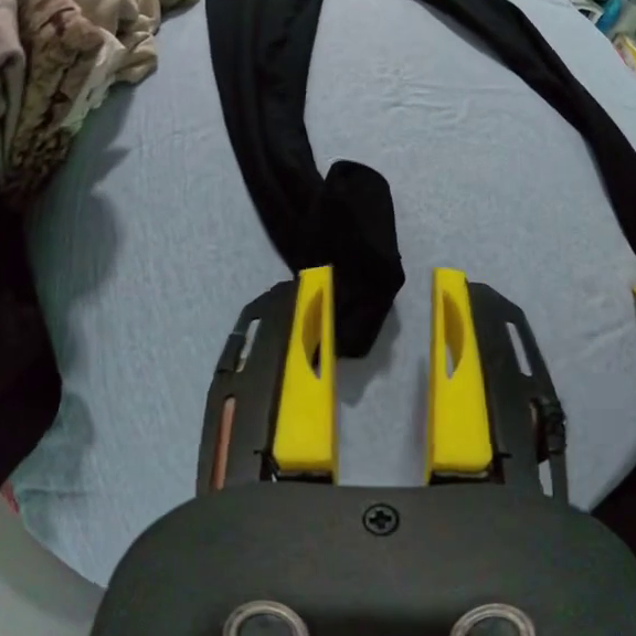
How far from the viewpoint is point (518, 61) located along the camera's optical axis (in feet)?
1.093

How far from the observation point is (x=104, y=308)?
0.325 m

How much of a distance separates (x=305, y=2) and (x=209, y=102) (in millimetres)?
281

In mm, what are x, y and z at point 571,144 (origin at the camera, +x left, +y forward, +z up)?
(-384, 323, 265)

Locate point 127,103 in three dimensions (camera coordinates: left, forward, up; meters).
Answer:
(0.319, 0.372, 0.314)

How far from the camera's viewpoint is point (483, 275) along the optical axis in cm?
29.9

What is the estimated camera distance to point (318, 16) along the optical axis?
37.5cm

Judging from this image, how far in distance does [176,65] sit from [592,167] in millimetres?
694

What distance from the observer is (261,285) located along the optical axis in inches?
12.31

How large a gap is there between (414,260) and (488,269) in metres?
0.086

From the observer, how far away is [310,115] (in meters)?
0.345

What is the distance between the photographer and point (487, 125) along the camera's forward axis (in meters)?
0.333

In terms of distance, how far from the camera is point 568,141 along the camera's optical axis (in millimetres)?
324

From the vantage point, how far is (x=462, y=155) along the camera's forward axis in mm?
327

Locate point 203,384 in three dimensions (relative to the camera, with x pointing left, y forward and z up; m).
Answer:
(0.113, 0.300, -0.066)
